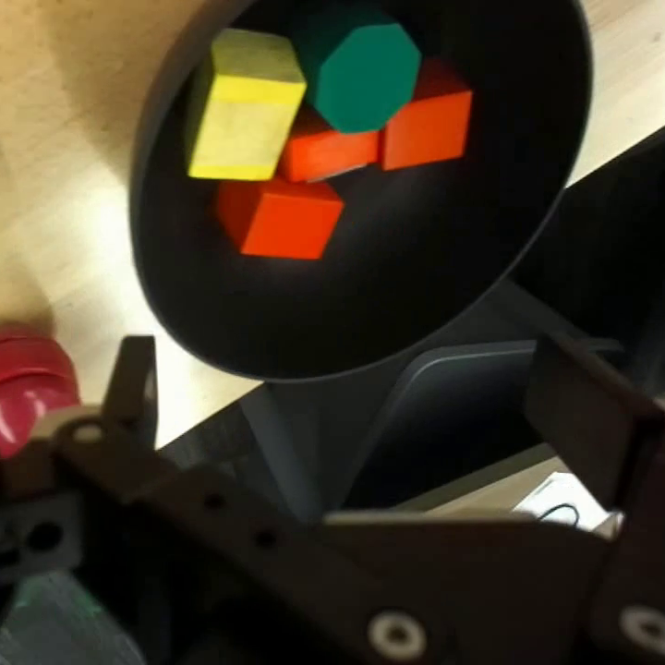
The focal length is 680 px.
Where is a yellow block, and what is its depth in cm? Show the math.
Position in the image: (247, 79)
Edges: (190, 99), (294, 116)
Apparent size = √((294 - 190)² + (116 - 99)²) = 105 px
Actual size ≈ 3.6 cm
Distance from the camera = focal length × actual size / apparent size = 680 × 3.6 / 105 = 23.3 cm
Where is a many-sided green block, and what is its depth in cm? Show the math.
Position in the image: (355, 47)
Edges: (306, 78), (418, 49)
Apparent size = √((418 - 306)² + (78 - 49)²) = 116 px
Actual size ≈ 4.0 cm
Distance from the camera = focal length × actual size / apparent size = 680 × 4.0 / 116 = 23.4 cm
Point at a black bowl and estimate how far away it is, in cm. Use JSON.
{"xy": [281, 320], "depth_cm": 29.0}
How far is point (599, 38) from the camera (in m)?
0.303
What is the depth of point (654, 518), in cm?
8.4
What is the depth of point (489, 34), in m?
0.244
